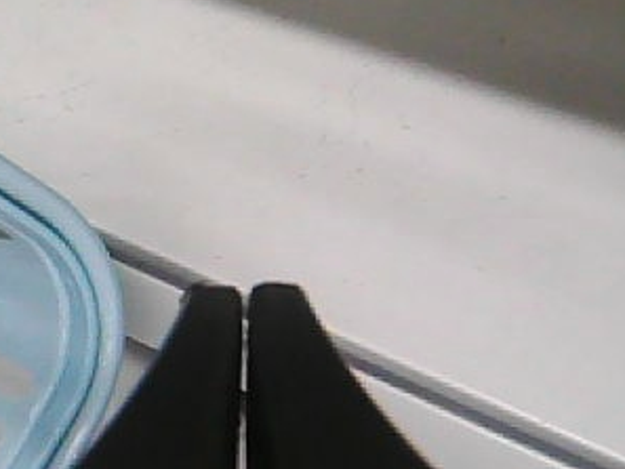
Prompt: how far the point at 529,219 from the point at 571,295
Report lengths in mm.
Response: Roughly 34 mm.

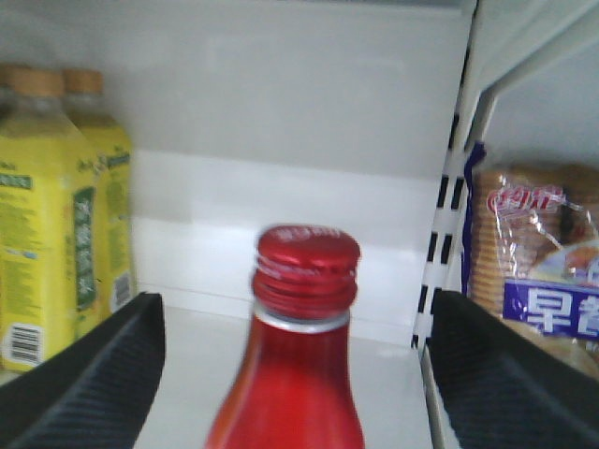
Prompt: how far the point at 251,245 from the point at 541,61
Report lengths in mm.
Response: Roughly 277 mm.

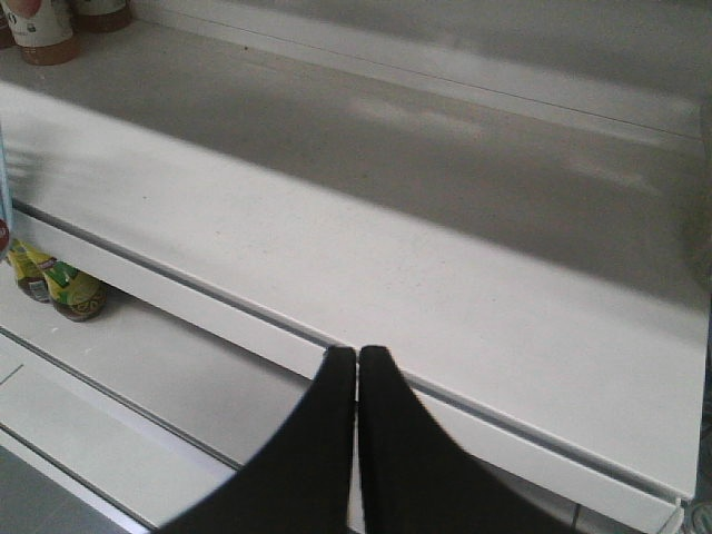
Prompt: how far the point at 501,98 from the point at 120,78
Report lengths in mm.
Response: Roughly 417 mm.

